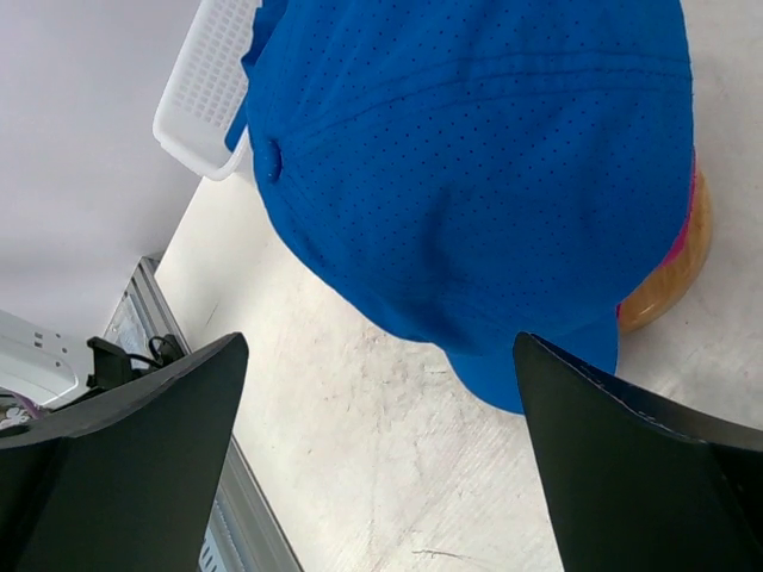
<question>Which side of the round tan wooden disc at (669,283) would I tap, right or left as seen in the image, to move it farther from the blue hat at (472,163)?</question>
<answer>Left</answer>
<question>If the round tan wooden disc at (669,283) were mistakenly moved to exactly where the blue hat at (472,163) is, would it shift to the right or left?</question>
<answer>Left</answer>
<question>Would the camera flash's light be weaker by the time it reached the round tan wooden disc at (669,283) than at the blue hat at (472,163)?</question>
<answer>Yes</answer>
<question>With a dark bar growing down from the image's top, would the round tan wooden disc at (669,283) stay uncovered longer than the blue hat at (472,163)?</question>
<answer>Yes</answer>
<question>If your eyes travel up the frame, which of the round tan wooden disc at (669,283) or the blue hat at (472,163) is the final one they meet?</question>
<answer>The blue hat</answer>
